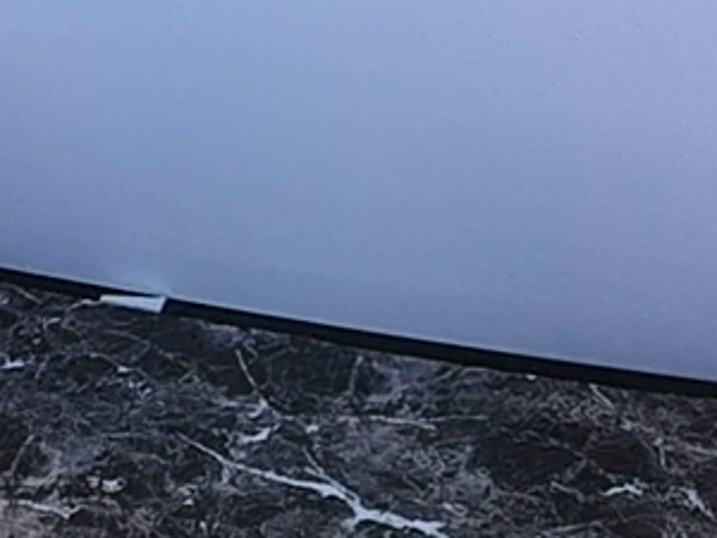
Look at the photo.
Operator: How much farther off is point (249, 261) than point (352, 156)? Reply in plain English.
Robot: I'd say 3 inches.
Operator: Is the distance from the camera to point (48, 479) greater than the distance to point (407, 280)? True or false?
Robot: false
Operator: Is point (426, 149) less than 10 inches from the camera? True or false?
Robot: false
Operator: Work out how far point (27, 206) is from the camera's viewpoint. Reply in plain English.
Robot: Around 27 inches.
